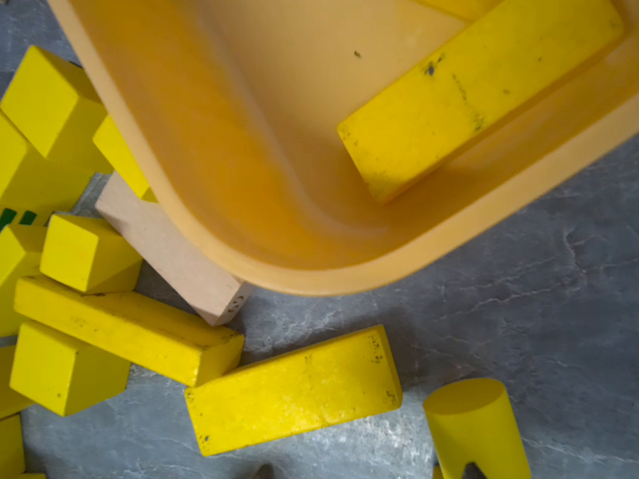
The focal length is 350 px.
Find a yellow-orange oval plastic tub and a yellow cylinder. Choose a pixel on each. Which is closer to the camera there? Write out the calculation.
Yellow-orange oval plastic tub: at (229, 74), depth: about 14.5 cm
Yellow cylinder: at (467, 410), depth: about 11.2 cm
Depths: 11.2 < 14.5
Closer to the camera: yellow cylinder
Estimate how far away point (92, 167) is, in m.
0.155
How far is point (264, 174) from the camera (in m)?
0.135
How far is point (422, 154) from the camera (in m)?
0.119
